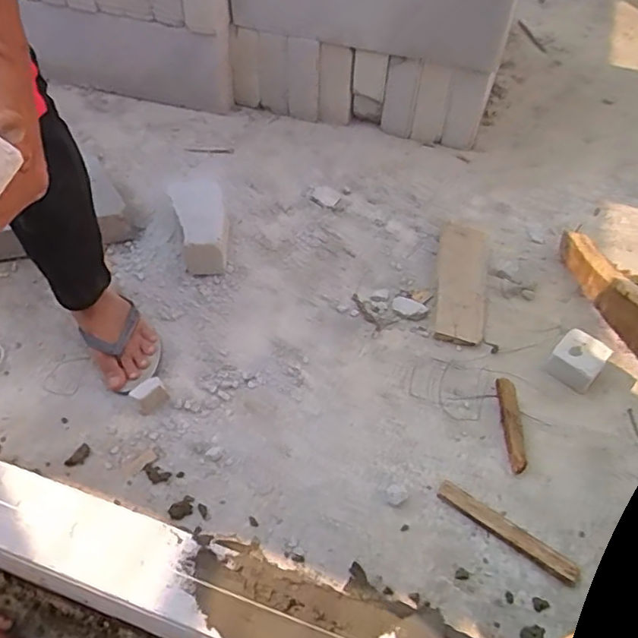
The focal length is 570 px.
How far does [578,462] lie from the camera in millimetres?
841

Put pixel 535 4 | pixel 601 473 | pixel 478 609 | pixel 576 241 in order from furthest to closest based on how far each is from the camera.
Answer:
1. pixel 535 4
2. pixel 576 241
3. pixel 601 473
4. pixel 478 609

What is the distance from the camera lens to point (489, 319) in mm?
1001

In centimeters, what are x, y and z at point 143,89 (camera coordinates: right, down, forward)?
(-42.6, -55.9, 138.4)

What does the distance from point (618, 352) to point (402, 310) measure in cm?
36.3

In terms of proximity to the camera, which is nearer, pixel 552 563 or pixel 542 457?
pixel 552 563

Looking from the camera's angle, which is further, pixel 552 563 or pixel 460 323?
pixel 460 323

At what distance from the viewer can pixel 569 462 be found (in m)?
0.842

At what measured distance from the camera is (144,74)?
135.1cm

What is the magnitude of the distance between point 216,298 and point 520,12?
1535 millimetres

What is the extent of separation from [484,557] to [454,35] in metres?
0.964

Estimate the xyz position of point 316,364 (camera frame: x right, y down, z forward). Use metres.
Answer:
(-0.004, 0.075, 0.941)

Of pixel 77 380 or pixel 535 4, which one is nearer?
pixel 77 380

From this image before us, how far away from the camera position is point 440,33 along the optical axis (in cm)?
114.3

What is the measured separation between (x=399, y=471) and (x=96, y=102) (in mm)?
1165

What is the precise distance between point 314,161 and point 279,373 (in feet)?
1.905

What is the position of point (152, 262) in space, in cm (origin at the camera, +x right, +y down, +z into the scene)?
(-31.3, -10.6, 106.8)

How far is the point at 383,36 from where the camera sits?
1177 millimetres

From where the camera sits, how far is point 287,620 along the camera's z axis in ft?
1.667

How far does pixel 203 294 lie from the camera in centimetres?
102.0

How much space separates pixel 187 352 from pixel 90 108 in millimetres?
807

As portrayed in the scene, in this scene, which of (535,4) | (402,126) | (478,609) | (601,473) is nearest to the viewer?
(478,609)

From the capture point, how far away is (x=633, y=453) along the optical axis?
84.2 centimetres
